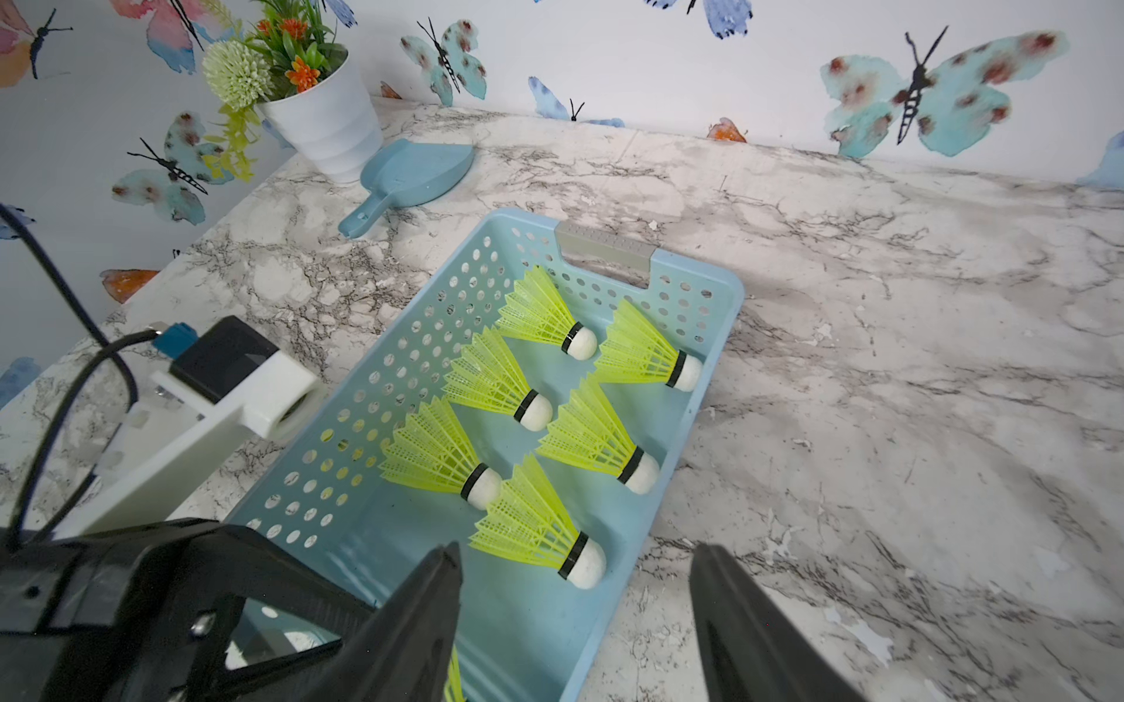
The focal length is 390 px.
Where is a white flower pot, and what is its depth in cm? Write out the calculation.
Location: (325, 120)
Opposite edges: (296, 148), (372, 107)
Span in pixels = √((372 - 296)² + (148 - 107)²) = 86 px
Actual span ≈ 10.6 cm
Depth = focal length × actual span / span in pixels = 390 × 10.6 / 86 = 48.1 cm
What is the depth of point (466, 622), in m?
0.251
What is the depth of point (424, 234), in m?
0.459
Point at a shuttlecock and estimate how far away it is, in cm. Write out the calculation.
Location: (524, 532)
Opposite edges: (499, 498), (605, 568)
Span in pixels = √((605 - 499)² + (568 - 498)²) = 127 px
Actual span ≈ 7.8 cm
Depth = focal length × actual span / span in pixels = 390 × 7.8 / 127 = 24.0 cm
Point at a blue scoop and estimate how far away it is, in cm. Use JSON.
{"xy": [396, 176], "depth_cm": 52.5}
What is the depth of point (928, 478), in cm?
24.5
